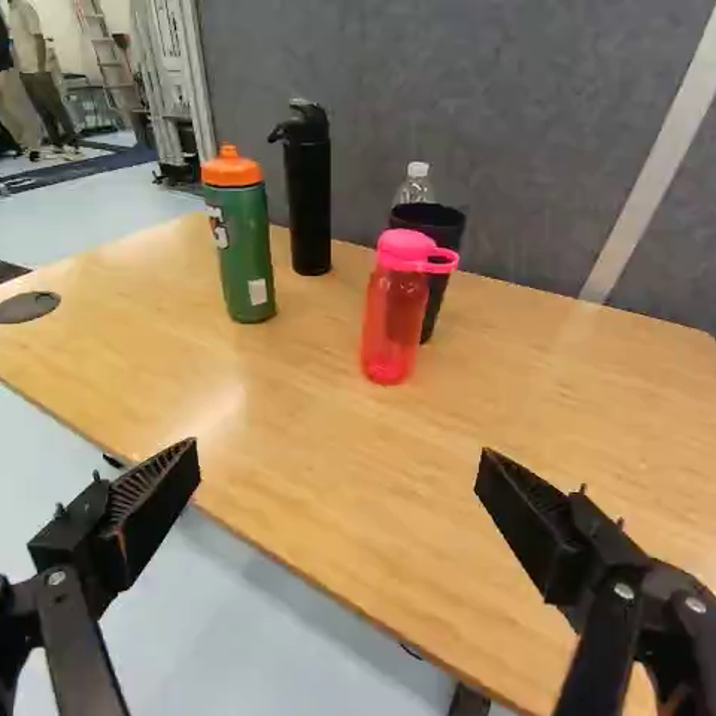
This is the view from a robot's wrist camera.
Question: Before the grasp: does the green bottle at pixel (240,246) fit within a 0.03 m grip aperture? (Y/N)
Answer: N

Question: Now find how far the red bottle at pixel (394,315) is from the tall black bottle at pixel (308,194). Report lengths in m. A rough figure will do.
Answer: 0.30 m

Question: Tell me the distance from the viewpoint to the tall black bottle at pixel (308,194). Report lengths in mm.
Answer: 558 mm

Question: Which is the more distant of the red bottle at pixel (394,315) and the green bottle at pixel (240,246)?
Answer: The green bottle

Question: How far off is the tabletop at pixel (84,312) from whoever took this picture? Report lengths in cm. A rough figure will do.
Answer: 53 cm

